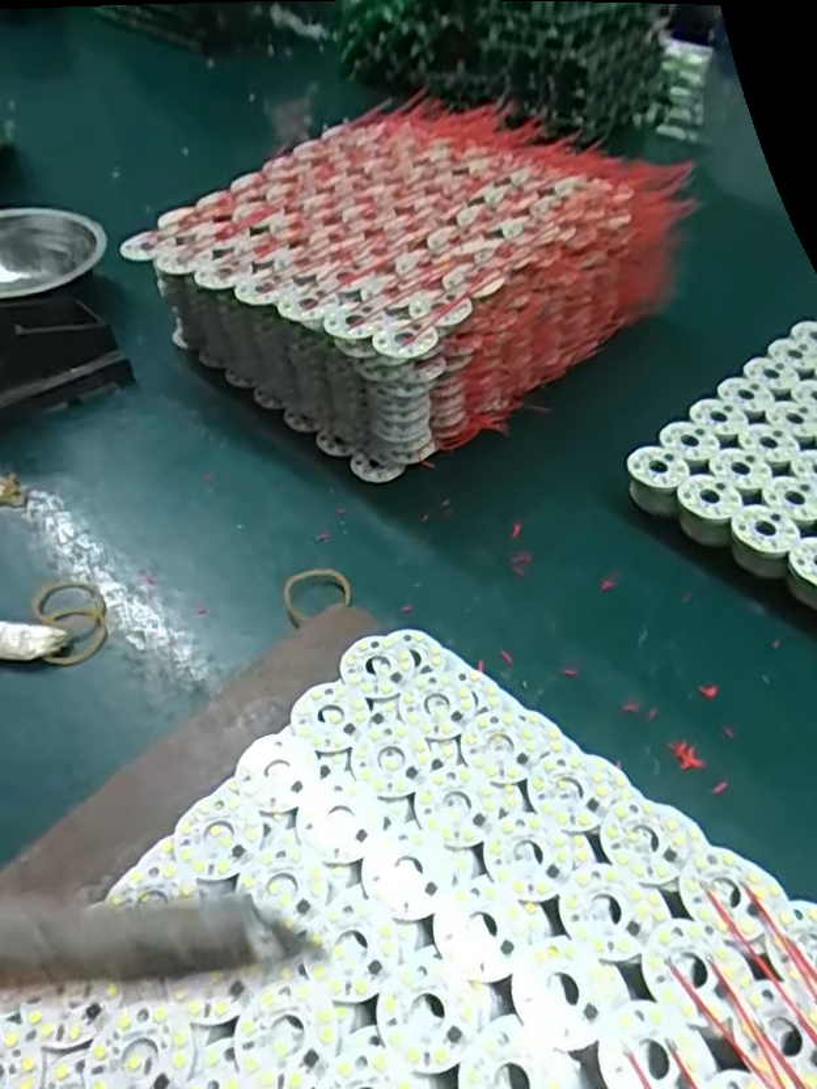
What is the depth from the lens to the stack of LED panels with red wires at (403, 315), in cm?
49.8
